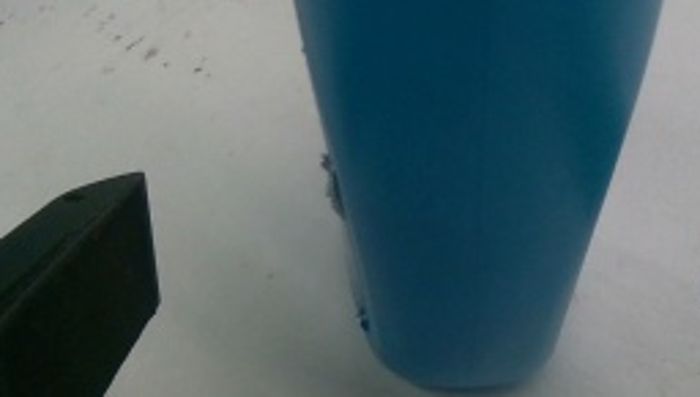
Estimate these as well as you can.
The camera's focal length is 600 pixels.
Q: From the surface at (209, 141), how far is the bottle @ (477, 91)?
[A] 0.380m
[B] 0.227m
[C] 0.136m
A: [C] 0.136m
Q: camera to the surface at (195, 105) distance pls
[A] 0.056m
[B] 0.105m
[C] 0.369m
[D] 0.197m
A: [D] 0.197m
Q: Say which is nearer to the lens: the bottle @ (477, 91) or the surface at (690, 72).
[A] the surface at (690, 72)
[B] the bottle @ (477, 91)
A: [B] the bottle @ (477, 91)
